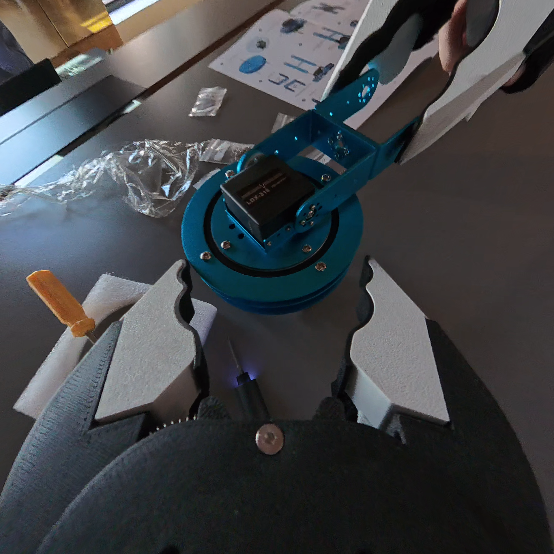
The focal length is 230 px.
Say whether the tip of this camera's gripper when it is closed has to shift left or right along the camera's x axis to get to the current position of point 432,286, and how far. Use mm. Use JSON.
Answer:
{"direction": "right", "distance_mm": 138}

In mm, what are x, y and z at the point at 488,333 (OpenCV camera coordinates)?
(169, 45, 185)

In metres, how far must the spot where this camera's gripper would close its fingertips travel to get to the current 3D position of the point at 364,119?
0.270

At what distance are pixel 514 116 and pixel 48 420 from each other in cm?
47.9

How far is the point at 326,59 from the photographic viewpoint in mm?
358

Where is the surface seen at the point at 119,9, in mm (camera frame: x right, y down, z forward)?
(-1666, -2836, 2461)

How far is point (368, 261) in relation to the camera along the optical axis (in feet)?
0.405

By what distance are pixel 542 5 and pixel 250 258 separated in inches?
7.19

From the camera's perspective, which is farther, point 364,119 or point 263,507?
point 364,119

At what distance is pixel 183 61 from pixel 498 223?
20.63 inches

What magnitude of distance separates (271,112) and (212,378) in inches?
13.53

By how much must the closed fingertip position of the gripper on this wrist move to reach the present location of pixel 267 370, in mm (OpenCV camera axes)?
(-7, 89, 33)

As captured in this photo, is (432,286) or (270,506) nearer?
(270,506)

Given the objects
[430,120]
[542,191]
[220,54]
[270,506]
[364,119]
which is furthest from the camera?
[220,54]

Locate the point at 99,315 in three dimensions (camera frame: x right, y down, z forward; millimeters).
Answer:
(-157, 34, 206)

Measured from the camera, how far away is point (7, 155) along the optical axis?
325 mm

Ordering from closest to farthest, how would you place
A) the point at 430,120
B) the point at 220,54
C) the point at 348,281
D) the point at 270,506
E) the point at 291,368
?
1. the point at 270,506
2. the point at 430,120
3. the point at 291,368
4. the point at 348,281
5. the point at 220,54

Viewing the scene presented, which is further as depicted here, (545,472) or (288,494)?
(545,472)

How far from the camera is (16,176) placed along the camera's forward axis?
0.305 meters

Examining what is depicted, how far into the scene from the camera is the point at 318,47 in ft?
1.209

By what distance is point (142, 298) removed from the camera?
98 mm

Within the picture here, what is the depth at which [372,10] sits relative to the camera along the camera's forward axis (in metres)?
0.140

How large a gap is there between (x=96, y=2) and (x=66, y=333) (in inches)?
125.97

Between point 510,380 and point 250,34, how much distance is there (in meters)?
0.593

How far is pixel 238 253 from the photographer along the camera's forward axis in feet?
0.476

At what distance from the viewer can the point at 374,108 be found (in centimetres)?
31.0

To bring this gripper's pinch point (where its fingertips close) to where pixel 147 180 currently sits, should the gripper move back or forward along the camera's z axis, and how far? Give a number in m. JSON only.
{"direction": "forward", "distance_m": 0.126}
